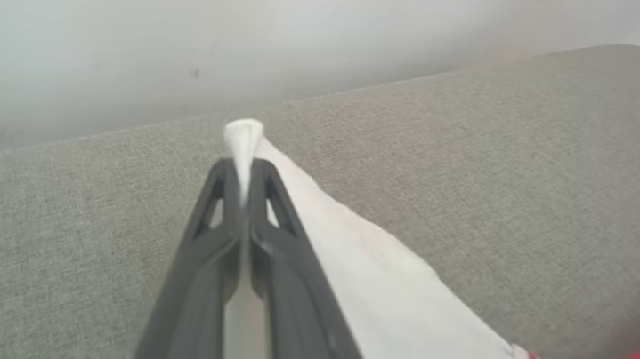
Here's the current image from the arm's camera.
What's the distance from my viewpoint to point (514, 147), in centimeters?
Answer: 34.8 centimeters
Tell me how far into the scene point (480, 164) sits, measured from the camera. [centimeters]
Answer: 31.6 centimeters
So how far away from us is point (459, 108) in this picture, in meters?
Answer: 0.333 meters
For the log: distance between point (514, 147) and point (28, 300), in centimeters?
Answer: 32.8 centimeters
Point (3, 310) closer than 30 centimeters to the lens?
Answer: yes
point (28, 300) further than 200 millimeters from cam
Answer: no
